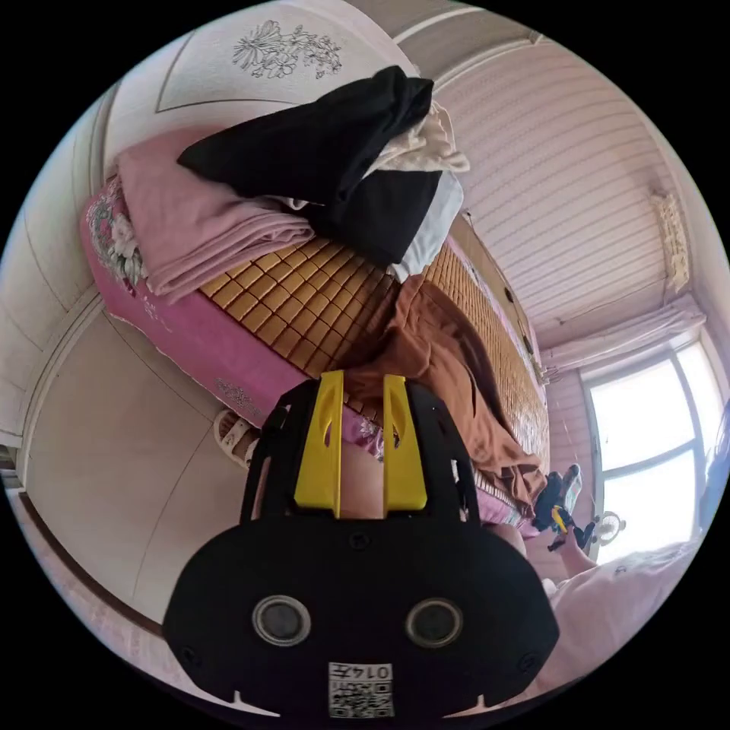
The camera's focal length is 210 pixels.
> Can you tell how far the spot at pixel x=491, y=255 is from the camera, in m?
1.548 m
> Based on this photo, what's the distance between the spot at pixel x=491, y=255 and the spot at pixel x=348, y=257, in m?
1.848 m
> Compute the depth of the spot at pixel x=209, y=313 in camera coordinates. I need it in m.
0.202 m
> From the viewpoint of this shot, is the spot at pixel x=228, y=293 under 0.4 m away? Return a boolean.
true
> Can you tell how much farther the camera is from the spot at pixel x=348, y=257 than from the spot at pixel x=190, y=293, in m?
0.171 m
> Between the spot at pixel x=540, y=374 and the spot at pixel x=372, y=455, what's the distance, in m?
1.594 m
